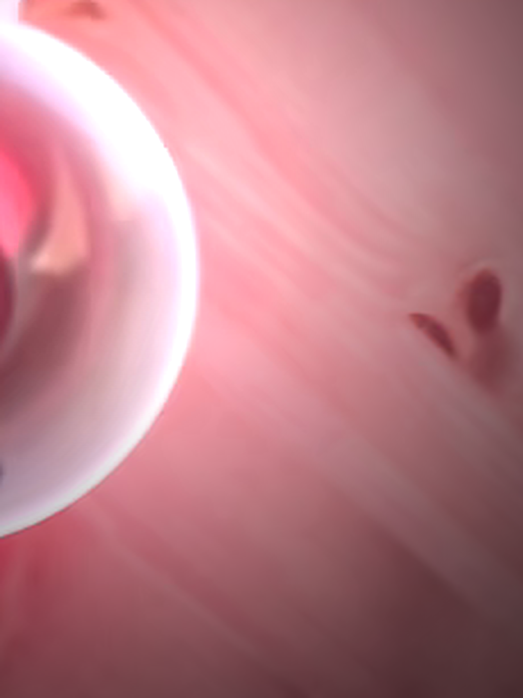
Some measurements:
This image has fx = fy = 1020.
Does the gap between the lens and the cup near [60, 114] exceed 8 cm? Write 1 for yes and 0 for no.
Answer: 1
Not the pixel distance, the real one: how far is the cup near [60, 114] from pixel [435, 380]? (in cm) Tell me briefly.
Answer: 15.3 cm
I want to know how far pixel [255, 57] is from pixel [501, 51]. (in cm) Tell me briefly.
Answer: About 7.2 cm apart.
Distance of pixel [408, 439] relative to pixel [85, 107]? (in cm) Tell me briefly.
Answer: 15.4 cm or so.
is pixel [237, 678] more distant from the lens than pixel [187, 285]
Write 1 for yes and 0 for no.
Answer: 1
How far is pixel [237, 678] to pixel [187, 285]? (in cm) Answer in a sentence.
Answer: It's about 14.2 cm.
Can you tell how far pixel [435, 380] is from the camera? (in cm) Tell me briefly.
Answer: Roughly 28.3 cm.
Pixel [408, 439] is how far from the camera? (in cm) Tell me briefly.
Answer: 28.2 cm from the camera.
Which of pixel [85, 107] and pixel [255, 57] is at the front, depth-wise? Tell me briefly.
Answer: Looks like pixel [85, 107].
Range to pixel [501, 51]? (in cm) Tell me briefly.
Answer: 27.7 cm.
